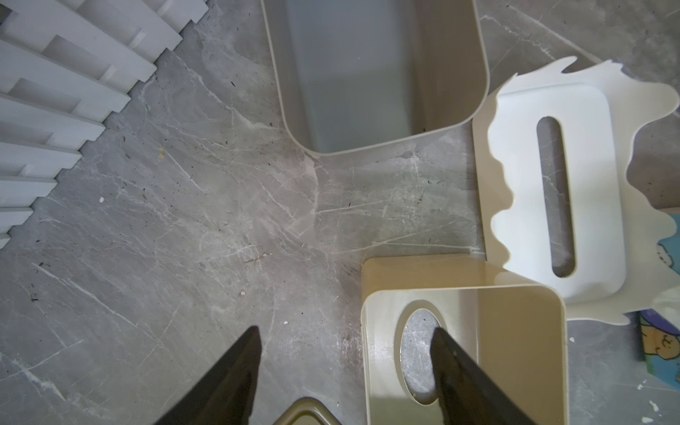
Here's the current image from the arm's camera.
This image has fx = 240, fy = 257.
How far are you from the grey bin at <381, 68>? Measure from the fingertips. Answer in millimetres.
Straight-line range from the fingertips to the grey bin at <381, 68>: 217 mm.
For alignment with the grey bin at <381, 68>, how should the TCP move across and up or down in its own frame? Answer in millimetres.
In gripper coordinates, pointing the fingers straight at the grey bin at <381, 68> calls for a shift of 37 mm to the right and 96 mm up.
